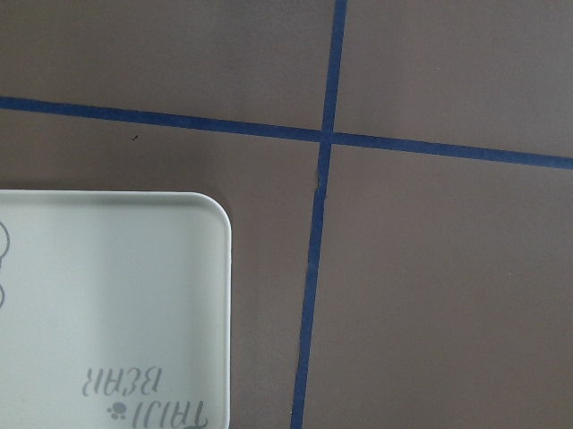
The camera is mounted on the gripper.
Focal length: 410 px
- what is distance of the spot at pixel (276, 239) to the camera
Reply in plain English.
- Close to 0.352 m.
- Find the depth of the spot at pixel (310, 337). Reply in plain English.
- It's 0.357 m away.
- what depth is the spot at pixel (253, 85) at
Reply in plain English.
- I'd say 0.346 m.
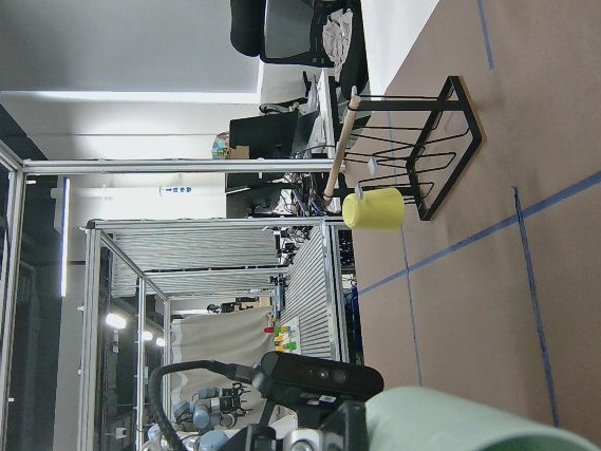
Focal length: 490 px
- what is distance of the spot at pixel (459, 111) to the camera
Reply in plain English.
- Close to 0.745 m.
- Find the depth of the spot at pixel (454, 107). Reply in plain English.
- It's 0.718 m away.
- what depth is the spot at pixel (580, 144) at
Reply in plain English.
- I'd say 0.497 m.
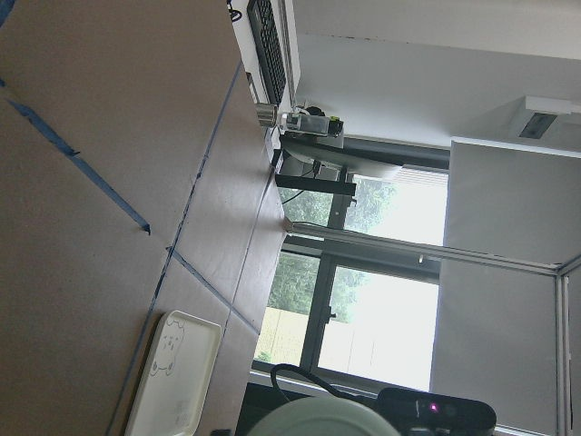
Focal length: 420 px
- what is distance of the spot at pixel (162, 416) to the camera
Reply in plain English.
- Close to 0.716 m.
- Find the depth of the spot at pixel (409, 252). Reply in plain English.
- It's 1.480 m away.
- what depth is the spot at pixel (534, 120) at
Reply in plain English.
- I'd say 2.565 m.
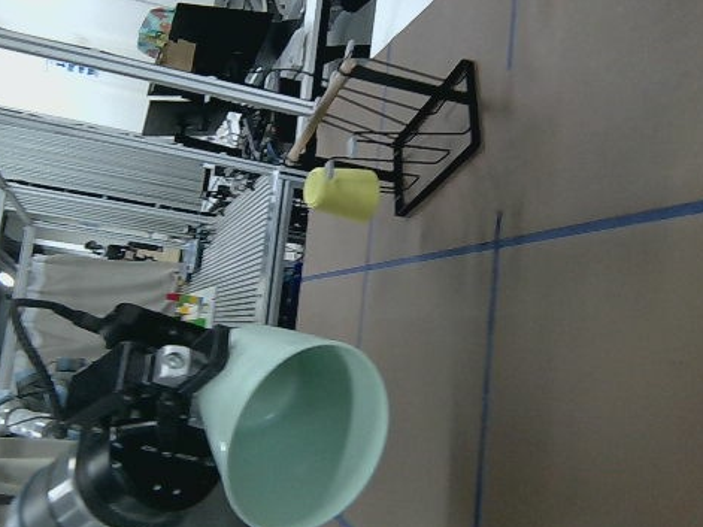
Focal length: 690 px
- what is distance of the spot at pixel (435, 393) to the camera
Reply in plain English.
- Close to 0.857 m.
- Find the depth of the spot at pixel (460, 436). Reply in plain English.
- It's 0.784 m away.
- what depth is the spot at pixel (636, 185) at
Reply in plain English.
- I'd say 0.568 m.
